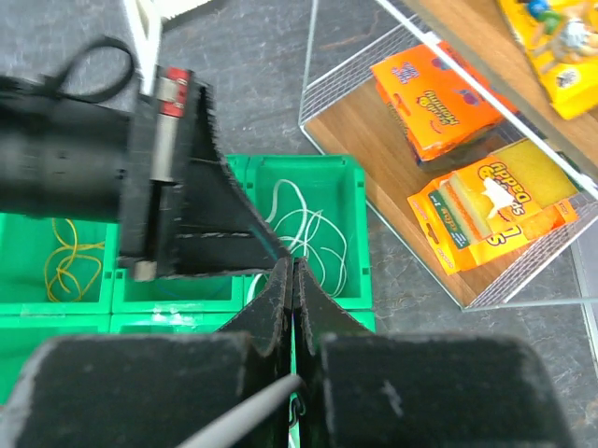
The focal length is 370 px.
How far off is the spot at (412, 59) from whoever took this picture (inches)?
about 14.3 inches

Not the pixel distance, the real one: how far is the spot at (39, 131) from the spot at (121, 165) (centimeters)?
about 3.3 centimeters

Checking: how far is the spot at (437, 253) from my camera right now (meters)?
about 0.423 meters

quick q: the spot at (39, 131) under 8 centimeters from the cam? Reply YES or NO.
NO

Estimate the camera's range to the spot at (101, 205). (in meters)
about 0.165 meters

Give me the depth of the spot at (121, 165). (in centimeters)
about 16.0 centimeters

